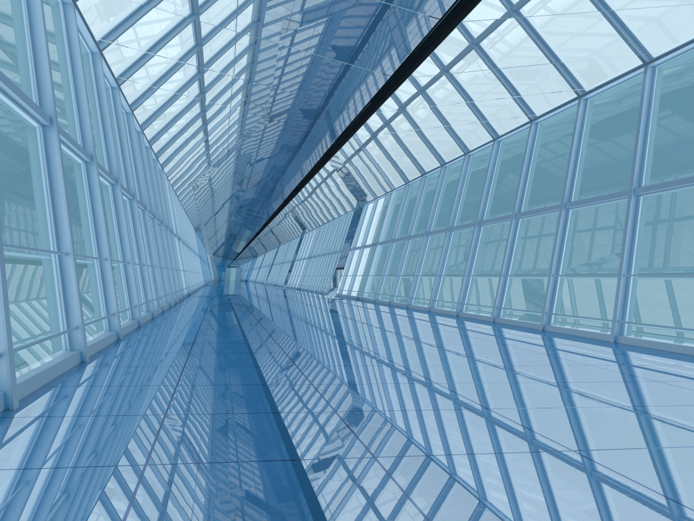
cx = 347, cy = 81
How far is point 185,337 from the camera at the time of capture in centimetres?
753

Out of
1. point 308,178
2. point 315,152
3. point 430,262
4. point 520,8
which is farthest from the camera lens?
point 430,262

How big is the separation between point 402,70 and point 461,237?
27887 millimetres

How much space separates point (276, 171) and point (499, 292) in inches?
289

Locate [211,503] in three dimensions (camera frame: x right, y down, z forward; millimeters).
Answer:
(-487, 1513, 2058)

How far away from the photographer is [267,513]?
1988mm

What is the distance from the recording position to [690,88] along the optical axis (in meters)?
47.1

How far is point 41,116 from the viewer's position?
550 centimetres

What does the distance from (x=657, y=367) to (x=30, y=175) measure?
2281cm

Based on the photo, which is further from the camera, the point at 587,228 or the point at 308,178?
the point at 587,228

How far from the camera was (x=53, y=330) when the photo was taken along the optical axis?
17.1 m

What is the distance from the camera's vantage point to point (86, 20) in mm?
8886

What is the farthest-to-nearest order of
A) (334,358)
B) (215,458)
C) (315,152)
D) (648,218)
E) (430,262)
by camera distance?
(648,218)
(430,262)
(315,152)
(334,358)
(215,458)

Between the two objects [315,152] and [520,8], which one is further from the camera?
[315,152]

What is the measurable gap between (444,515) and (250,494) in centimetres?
72

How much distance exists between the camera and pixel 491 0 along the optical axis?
602cm

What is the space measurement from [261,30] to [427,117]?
471 cm

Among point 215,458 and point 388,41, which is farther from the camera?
point 388,41

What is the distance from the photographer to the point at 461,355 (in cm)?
639

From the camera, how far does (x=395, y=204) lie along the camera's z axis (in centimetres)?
4111

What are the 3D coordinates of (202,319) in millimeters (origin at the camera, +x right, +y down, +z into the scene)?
(-2662, 4402, 10607)

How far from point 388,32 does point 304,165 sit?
351 inches

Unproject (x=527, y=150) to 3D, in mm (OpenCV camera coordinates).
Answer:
(4253, 1617, 13512)
